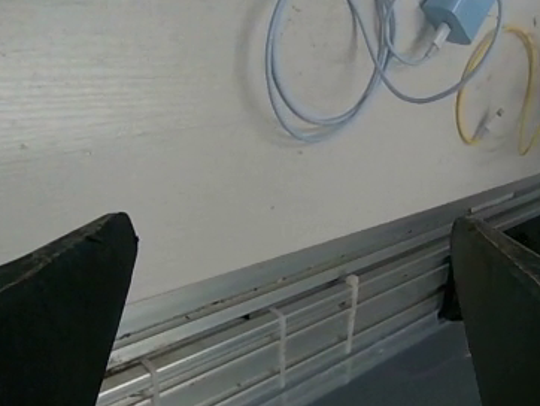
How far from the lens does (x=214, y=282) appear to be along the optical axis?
0.359 meters

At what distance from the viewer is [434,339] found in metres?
0.563

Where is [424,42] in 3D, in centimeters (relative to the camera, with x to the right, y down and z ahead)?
(10.8, -11.2, 39.7)

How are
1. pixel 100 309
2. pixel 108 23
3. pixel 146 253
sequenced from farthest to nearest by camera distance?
pixel 146 253, pixel 108 23, pixel 100 309

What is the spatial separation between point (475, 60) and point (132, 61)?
28.8 cm

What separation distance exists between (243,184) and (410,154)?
0.154m

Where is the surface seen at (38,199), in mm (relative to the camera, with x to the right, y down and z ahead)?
(-103, -2, 268)

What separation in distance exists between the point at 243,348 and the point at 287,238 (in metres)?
0.080

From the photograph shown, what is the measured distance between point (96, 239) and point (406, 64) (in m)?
0.313

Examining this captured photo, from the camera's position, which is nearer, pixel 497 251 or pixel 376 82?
pixel 497 251

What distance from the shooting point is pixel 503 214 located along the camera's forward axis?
57.5 cm

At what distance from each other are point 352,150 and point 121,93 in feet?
0.559

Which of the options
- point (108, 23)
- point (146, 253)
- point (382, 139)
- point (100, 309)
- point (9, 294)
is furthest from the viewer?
point (382, 139)

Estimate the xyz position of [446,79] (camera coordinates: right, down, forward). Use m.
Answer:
(0.133, -0.093, 0.428)

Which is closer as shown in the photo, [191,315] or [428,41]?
[191,315]

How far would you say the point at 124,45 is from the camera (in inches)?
10.47

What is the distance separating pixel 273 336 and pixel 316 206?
3.78 inches

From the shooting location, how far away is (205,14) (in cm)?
28.5

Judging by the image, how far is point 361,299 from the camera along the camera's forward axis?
0.462 m

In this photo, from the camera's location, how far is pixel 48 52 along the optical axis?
24.7 cm

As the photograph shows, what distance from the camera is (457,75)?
0.434 m

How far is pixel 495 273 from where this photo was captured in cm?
11.3

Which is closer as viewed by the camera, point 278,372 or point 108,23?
point 108,23
